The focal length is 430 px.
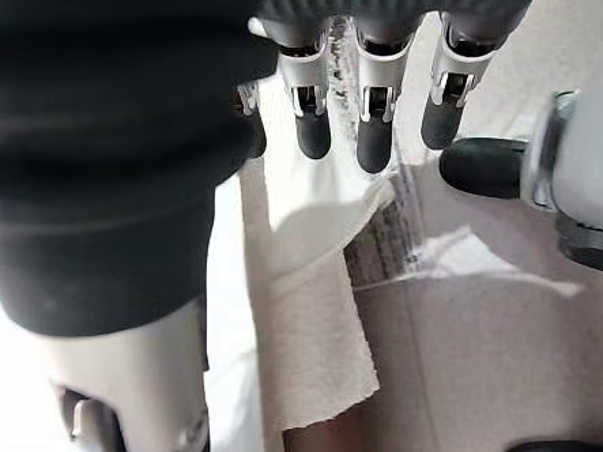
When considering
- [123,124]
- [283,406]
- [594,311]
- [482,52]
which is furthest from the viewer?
[594,311]

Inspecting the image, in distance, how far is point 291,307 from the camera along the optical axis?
408 millimetres

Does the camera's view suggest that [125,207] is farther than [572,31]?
No

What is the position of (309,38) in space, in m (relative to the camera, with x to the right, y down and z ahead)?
(0.003, -0.057, 0.139)

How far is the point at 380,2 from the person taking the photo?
80mm

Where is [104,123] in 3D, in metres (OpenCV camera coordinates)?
(-0.024, -0.012, 0.055)

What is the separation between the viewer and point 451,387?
58.5 centimetres

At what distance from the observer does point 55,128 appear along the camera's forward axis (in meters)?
0.053

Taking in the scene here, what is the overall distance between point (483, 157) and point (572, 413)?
0.355 m

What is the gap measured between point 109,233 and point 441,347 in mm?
603

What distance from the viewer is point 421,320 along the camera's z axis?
601 millimetres

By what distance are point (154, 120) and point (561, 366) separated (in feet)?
2.083

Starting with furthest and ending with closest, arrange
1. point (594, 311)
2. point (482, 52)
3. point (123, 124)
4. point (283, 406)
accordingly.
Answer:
point (594, 311) → point (283, 406) → point (482, 52) → point (123, 124)

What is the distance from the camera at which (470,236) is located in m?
0.585

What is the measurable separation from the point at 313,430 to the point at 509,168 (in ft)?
1.247

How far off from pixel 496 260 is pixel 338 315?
0.268 m

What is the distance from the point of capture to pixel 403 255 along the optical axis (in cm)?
61.1

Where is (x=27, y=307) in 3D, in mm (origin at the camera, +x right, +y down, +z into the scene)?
(-39, 12, 63)

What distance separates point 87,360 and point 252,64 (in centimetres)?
5.3

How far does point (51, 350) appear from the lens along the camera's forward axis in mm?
66

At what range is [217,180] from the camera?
7.0 centimetres

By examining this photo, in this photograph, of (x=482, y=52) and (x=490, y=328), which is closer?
(x=482, y=52)

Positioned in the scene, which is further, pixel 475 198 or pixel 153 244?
pixel 475 198
